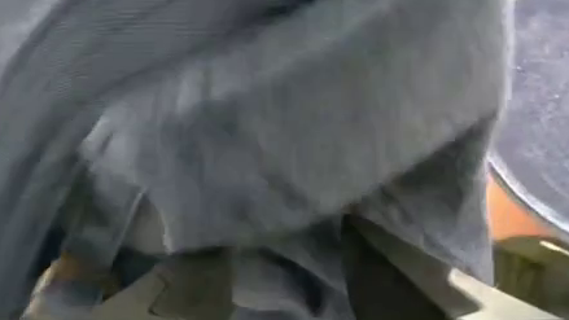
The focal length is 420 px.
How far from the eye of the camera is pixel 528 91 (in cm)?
20.2

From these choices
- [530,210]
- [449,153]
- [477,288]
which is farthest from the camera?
[530,210]

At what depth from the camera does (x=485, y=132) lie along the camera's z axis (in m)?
0.091

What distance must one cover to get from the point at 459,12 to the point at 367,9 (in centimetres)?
1.8

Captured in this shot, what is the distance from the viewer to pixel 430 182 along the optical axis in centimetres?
9.4

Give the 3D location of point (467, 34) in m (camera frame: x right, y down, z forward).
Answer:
(0.034, -0.024, 0.082)

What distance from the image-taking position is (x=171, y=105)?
7.9 cm

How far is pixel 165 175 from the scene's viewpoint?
0.081 meters

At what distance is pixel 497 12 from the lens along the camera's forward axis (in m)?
0.083

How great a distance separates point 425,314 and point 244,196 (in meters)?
0.038

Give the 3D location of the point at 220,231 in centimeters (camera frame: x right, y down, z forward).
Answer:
(-1.3, 1.4, 8.3)

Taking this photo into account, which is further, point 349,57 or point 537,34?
point 537,34

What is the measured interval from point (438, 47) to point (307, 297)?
6.3cm

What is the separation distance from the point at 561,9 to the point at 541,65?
0.097 feet

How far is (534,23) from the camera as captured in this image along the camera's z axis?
20.8 cm

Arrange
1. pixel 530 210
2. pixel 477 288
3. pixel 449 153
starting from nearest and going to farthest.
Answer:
pixel 477 288 → pixel 449 153 → pixel 530 210

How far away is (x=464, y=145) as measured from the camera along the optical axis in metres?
0.090

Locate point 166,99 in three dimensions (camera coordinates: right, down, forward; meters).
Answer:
(-0.023, -0.012, 0.080)

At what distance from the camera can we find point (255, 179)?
0.271 feet

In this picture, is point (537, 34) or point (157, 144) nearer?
point (157, 144)

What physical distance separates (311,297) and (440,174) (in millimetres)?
42

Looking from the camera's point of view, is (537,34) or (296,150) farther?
(537,34)

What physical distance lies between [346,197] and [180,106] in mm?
37
